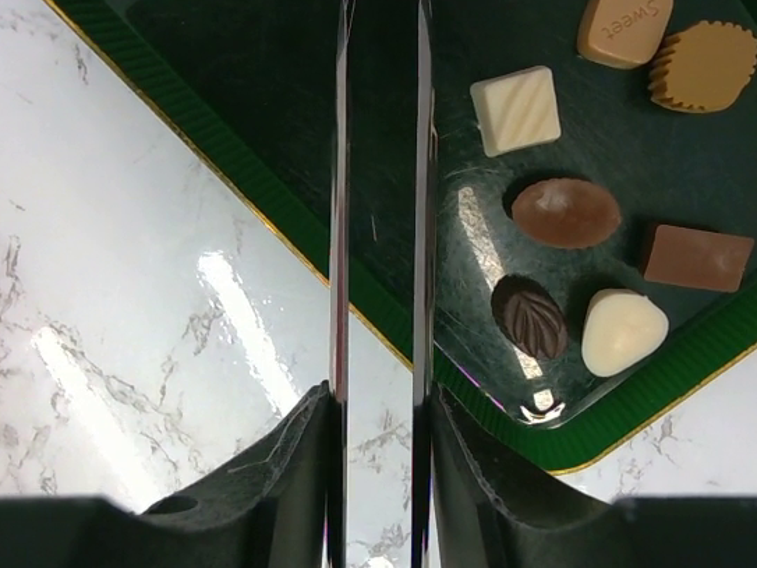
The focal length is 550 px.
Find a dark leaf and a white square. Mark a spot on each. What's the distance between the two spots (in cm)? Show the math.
Dark leaf: pixel (530, 316), depth ≈ 20.9 cm
White square: pixel (516, 110), depth ≈ 18.5 cm
Gap across the image ≈ 7.0 cm
Depth gap = 20.9 - 18.5 = 2.4 cm
Total distance = √(gap across the image² + depth gap²) = √(7.0² + 2.4²) = 7.4 cm
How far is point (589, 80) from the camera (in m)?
0.20
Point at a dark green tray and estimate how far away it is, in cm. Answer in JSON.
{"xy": [724, 337], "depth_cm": 21.4}
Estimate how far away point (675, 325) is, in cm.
22.5
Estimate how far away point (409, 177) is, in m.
0.21
